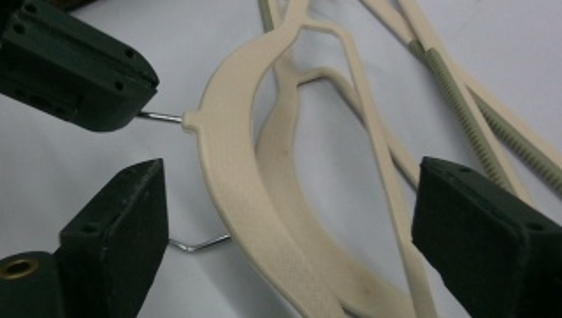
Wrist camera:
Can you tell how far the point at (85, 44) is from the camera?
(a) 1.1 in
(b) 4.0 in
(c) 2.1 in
(b)
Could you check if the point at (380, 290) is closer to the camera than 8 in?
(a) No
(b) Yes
(b)
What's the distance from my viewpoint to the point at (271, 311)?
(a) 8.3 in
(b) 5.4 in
(b)
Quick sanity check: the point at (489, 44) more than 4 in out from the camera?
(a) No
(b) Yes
(b)
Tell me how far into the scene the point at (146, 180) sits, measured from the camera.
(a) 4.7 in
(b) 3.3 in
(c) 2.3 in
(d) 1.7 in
(b)
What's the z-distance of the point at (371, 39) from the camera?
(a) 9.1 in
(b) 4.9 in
(a)
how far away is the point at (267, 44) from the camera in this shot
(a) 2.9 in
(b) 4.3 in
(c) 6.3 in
(c)
